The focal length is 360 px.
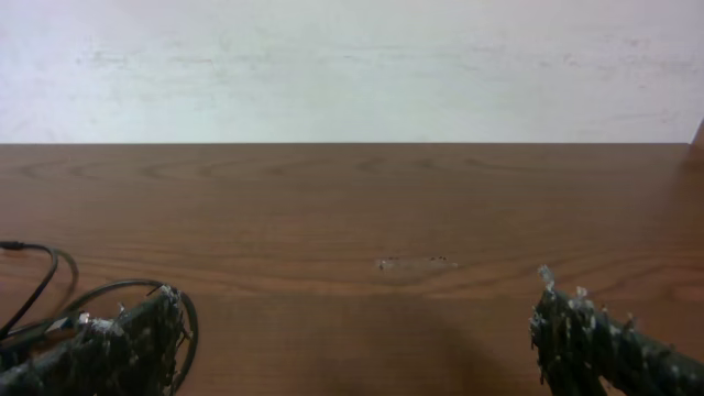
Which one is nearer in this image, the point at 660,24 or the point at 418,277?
the point at 418,277

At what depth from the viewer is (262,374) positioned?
0.259 metres

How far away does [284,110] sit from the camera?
1.953 ft

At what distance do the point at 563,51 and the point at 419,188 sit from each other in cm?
31.7

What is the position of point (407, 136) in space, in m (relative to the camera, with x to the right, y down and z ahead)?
(0.101, -0.101, 0.613)

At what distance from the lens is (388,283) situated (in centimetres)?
33.5

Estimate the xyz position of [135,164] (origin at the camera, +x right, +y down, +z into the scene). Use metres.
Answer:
(-0.334, -0.049, 0.557)

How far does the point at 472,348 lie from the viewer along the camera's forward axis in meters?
0.276

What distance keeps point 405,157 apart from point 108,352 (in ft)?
1.718

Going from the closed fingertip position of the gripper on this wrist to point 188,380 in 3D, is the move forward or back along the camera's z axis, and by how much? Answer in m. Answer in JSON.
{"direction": "forward", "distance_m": 0.160}

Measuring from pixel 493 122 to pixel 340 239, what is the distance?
1.201 ft

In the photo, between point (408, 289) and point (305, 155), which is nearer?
point (408, 289)

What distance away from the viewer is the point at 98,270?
0.354 meters

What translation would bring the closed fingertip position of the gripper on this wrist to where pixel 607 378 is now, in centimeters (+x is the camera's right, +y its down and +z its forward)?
(4.7, -0.2, -3.1)

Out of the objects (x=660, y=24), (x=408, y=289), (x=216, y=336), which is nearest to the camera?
(x=216, y=336)

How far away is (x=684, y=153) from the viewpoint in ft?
1.875

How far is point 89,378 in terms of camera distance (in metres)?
0.066

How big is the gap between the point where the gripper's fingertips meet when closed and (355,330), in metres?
0.210

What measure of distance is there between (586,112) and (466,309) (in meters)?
0.466

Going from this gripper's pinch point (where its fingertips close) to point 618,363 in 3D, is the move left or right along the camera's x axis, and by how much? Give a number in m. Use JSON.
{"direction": "right", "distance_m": 0.049}

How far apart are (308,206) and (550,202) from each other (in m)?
0.307

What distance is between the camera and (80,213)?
1.442 ft

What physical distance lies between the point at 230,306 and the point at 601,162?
1.863ft

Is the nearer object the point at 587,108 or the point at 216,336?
the point at 216,336

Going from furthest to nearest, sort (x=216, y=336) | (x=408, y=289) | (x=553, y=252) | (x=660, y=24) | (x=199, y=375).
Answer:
(x=660, y=24) → (x=553, y=252) → (x=408, y=289) → (x=216, y=336) → (x=199, y=375)

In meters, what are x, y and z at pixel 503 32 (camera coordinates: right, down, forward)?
(0.230, -0.243, 0.528)

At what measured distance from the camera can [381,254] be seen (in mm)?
371
